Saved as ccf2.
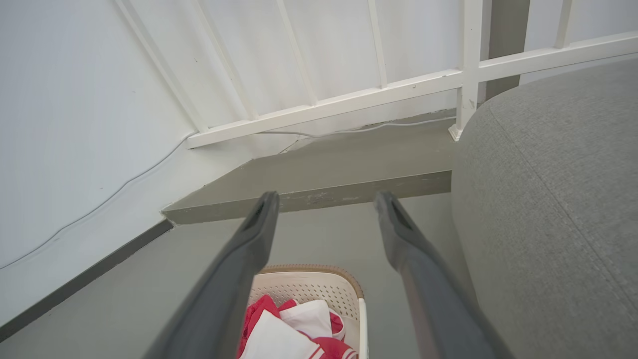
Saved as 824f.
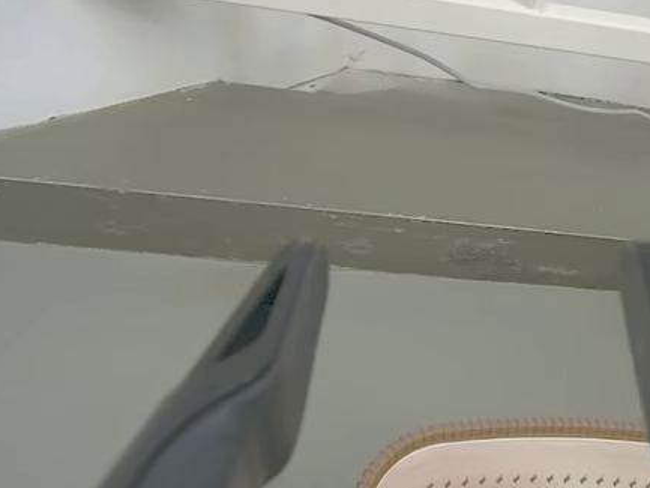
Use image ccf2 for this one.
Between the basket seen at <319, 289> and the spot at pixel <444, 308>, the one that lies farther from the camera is the basket seen at <319, 289>.
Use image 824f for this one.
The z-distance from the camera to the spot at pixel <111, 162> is 772 mm.
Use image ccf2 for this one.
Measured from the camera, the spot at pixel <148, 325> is 588 mm away.
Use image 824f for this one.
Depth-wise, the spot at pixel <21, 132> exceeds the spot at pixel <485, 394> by 139 mm.
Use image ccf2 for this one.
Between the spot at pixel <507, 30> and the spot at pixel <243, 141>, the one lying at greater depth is the spot at pixel <243, 141>.
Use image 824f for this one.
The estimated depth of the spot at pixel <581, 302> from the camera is 761 mm.
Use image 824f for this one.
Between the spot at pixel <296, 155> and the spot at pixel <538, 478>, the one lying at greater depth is the spot at pixel <296, 155>.
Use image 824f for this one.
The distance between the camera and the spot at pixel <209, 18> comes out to 876 mm.
